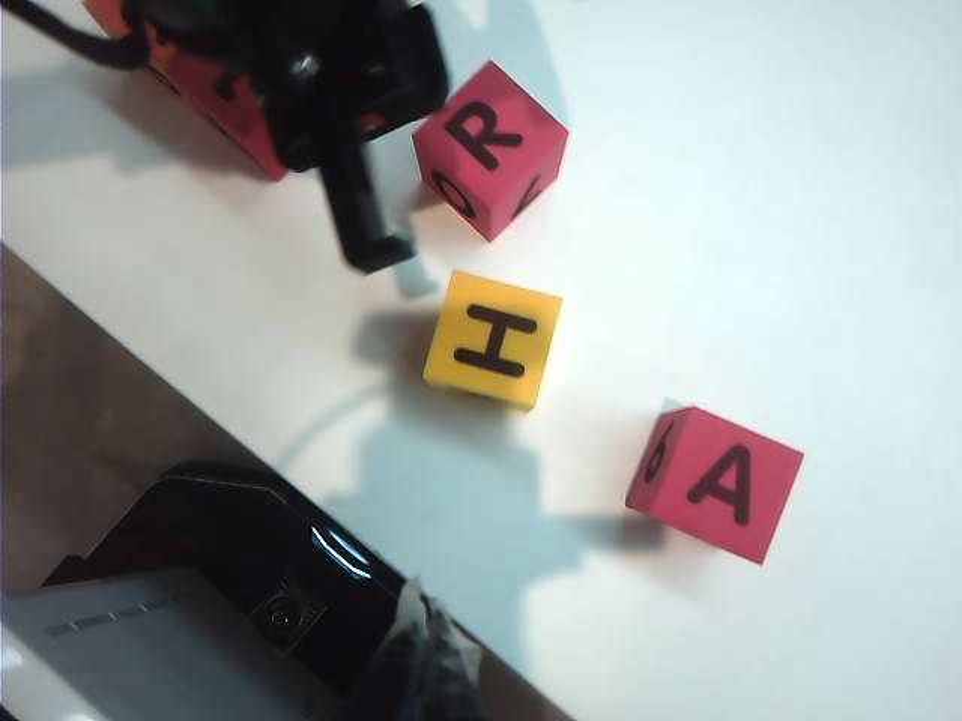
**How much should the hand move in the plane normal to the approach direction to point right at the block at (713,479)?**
Move 9.9 centimeters to the right and 11.1 centimeters down.

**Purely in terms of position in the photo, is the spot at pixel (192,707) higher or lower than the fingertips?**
In the photo, the spot at pixel (192,707) appears lower than the fingertips.

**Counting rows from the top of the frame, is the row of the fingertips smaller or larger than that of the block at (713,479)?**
The row number is larger for the fingertips.

